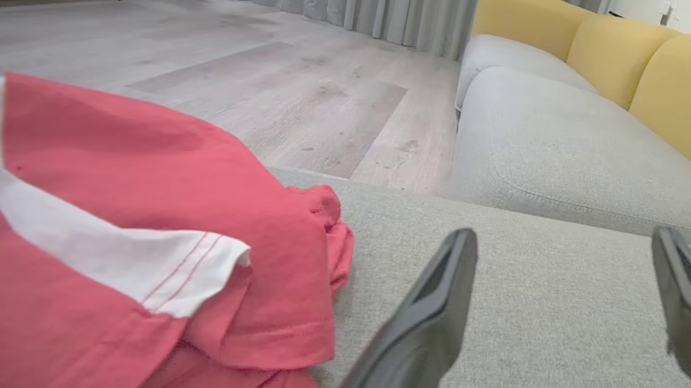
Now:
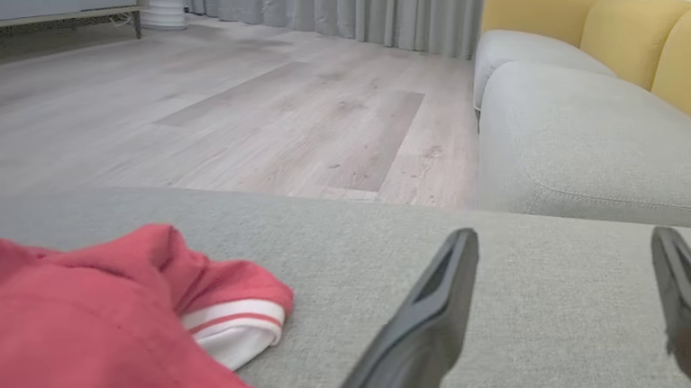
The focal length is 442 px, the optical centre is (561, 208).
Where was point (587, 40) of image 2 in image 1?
[574, 55]
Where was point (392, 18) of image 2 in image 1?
[383, 11]
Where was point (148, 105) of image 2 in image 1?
[122, 68]
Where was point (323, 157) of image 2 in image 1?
[298, 139]
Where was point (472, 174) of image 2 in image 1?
[446, 171]
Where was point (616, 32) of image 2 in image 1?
[602, 51]
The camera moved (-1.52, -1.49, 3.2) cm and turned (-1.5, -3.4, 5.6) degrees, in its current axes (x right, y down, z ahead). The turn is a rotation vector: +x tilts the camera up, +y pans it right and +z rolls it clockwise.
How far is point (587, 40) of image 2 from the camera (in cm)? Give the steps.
In image 1: (574, 55)
Lens distortion: small
Corrected for the turn = (574, 55) rotated by (1.5, 3.4, -5.6) degrees = (585, 40)
Disparity in x = 585 - 587 = -2 px, too small to triangulate
Depth by eye ≈ 255.4 cm
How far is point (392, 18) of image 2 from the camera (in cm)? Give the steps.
In image 1: (383, 11)
Lens distortion: small
Corrected for the turn = (383, 11) rotated by (1.5, 3.4, -5.6) degrees = (392, 19)
Disparity in y = 19 - 18 = 1 px, too small to triangulate
Depth by eye ≈ 328.2 cm
